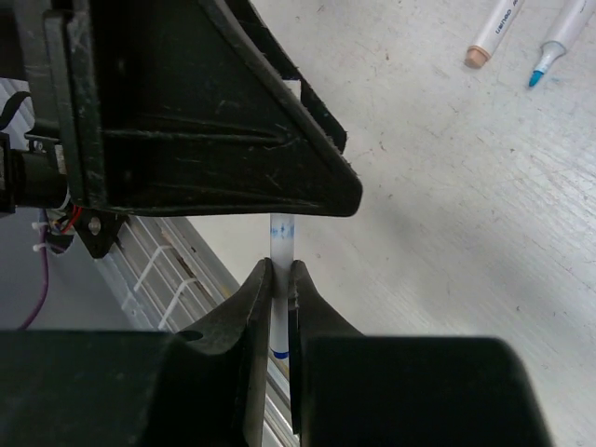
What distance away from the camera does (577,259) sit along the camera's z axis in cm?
18.3

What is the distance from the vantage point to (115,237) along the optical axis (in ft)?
1.297

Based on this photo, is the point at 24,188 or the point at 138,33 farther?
the point at 24,188

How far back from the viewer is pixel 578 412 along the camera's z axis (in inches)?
7.22

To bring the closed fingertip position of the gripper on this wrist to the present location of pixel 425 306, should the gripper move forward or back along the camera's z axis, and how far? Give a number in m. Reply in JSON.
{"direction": "forward", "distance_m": 0.074}

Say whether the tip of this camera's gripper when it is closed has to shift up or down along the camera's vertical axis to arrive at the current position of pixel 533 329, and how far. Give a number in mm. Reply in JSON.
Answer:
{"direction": "down", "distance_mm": 37}

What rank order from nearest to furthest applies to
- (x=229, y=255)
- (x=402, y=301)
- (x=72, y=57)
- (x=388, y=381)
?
(x=388, y=381), (x=72, y=57), (x=402, y=301), (x=229, y=255)

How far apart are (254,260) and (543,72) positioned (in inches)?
8.67

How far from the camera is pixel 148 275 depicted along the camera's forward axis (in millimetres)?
368

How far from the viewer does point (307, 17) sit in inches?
10.41

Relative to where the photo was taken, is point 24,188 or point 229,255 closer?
point 229,255

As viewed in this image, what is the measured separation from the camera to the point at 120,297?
391 millimetres

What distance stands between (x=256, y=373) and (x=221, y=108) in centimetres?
7.9

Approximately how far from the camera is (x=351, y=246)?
0.815 ft

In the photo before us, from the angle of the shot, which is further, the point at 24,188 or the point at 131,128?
the point at 24,188

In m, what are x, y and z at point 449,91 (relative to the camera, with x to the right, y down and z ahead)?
(0.089, -0.081, 0.214)

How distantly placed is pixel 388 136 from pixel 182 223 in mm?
209

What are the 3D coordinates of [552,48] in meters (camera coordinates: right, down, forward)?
(0.128, -0.091, 0.182)

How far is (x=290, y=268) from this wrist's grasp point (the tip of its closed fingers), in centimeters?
0.7

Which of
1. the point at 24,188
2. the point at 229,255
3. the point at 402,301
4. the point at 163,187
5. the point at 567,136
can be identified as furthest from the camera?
the point at 24,188

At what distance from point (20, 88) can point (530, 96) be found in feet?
2.062

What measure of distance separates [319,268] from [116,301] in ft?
0.842

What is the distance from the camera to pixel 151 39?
9.7 centimetres

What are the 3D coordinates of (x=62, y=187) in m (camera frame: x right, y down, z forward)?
(-0.257, -0.045, 0.394)

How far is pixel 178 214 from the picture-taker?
110 millimetres

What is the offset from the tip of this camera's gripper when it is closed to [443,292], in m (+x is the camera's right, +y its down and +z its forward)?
(0.093, 0.022, 0.068)

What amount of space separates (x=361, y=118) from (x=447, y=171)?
67 millimetres
